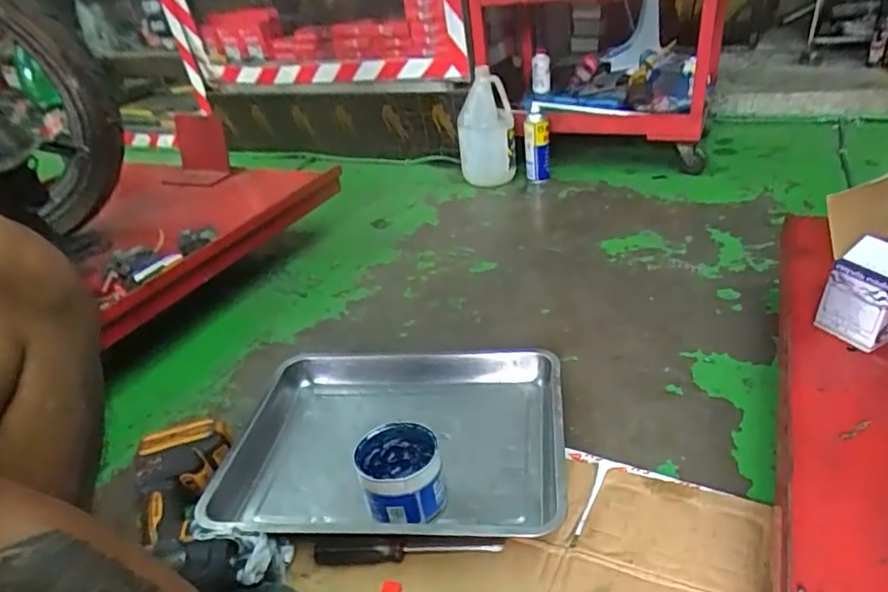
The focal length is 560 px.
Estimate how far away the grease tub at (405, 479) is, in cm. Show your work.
Edge pixels: (399, 422), (399, 525)
True span: about 12.7 cm
Span in pixels = 525 - 422 = 103 px
Depth = focal length * true span / span in pixels = 560 * 12.7 / 103 = 69.0 cm
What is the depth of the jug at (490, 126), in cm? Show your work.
Edge pixels: (483, 65), (487, 187)
True span: about 33.7 cm
Span in pixels = sqrt((487 - 483)^2 + (187 - 65)^2) = 122 px
Depth = focal length * true span / span in pixels = 560 * 33.7 / 122 = 154.7 cm
